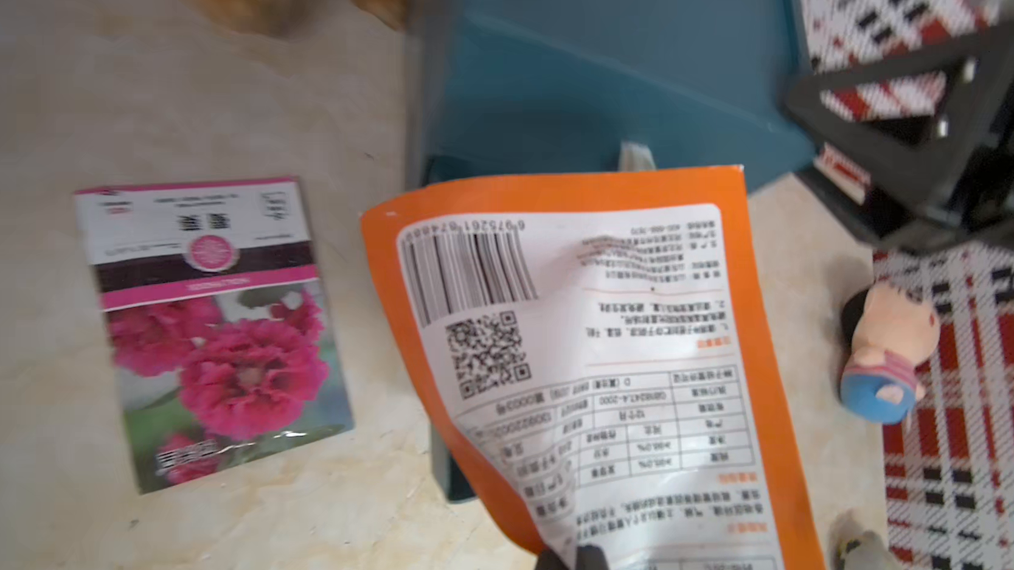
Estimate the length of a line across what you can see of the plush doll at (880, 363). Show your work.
Physical span ≈ 15.8 cm
Edges: (867, 418), (899, 288)
Span in pixels = √((899 − 867)² + (418 − 288)²) = 134 px
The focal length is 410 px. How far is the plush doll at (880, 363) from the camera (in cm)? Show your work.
Depth = focal length × physical span ÷ span in pixels = 410 × 15.8 ÷ 134 = 48.3 cm
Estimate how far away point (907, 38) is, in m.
0.48
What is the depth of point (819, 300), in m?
0.57
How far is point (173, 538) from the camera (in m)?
0.24
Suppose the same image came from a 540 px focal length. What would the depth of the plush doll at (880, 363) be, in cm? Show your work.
Depth = focal length × physical span ÷ span in pixels = 540 × 15.8 ÷ 134 = 63.7 cm
